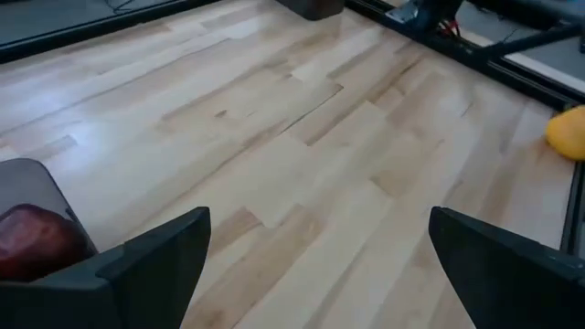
The horizontal offset in the image from the tool tip to the dark red round fruit at (43, 243) is 202 mm to the left.
From the lens, the dark red round fruit at (43, 243) is about 223 mm away.
